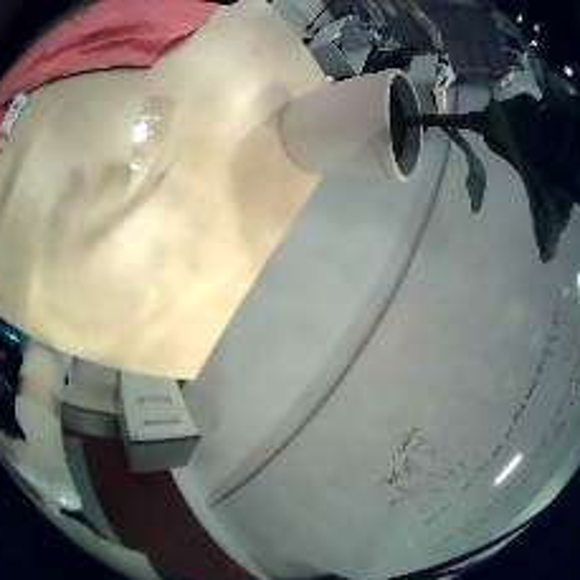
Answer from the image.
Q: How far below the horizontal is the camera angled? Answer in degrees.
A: 39 degrees
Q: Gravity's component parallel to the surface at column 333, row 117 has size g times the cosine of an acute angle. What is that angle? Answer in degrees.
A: 3 degrees
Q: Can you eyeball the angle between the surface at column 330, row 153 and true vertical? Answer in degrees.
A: 1 degree
